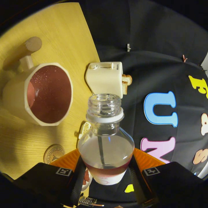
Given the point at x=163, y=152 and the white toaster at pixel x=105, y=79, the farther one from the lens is the point at x=163, y=152.
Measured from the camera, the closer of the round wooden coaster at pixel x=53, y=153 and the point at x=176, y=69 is the round wooden coaster at pixel x=53, y=153.
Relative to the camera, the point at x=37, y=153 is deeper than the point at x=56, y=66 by 4.3 centimetres.
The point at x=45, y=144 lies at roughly 17.0 centimetres from the camera.
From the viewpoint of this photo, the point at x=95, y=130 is 8.8 centimetres away.
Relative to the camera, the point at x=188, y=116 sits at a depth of 58.7 centimetres.
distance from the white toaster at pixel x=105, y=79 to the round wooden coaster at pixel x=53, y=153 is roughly 35.3 centimetres
